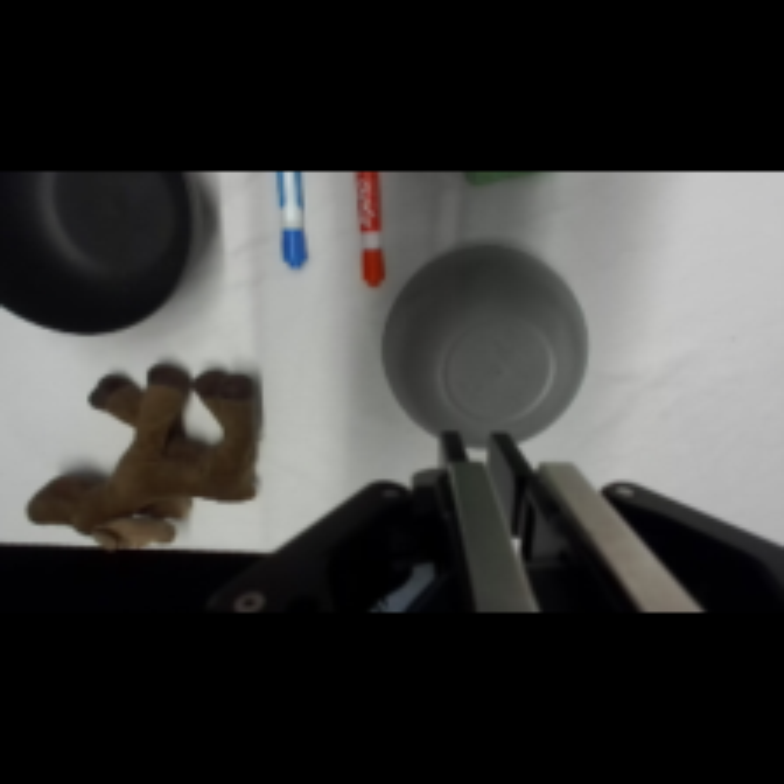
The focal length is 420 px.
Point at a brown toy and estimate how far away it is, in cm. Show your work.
Pixel: (162, 456)
Edge pixels: (140, 546), (150, 371)
Size in the image = sqrt((150 - 140)^2 + (546 - 371)^2) = 175 px
Real size ≈ 16.1 cm
Distance = focal length * real size / size in the image = 420 * 16.1 / 175 = 38.6 cm
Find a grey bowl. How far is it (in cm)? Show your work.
Pixel: (488, 341)
Edge pixels: (413, 275), (554, 416)
Size in the image = sqrt((554 - 413)^2 + (416 - 275)^2) = 199 px
Real size ≈ 15.9 cm
Distance = focal length * real size / size in the image = 420 * 15.9 / 199 = 33.6 cm
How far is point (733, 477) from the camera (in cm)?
42.1
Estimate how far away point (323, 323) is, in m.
0.37
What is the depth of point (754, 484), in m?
0.42
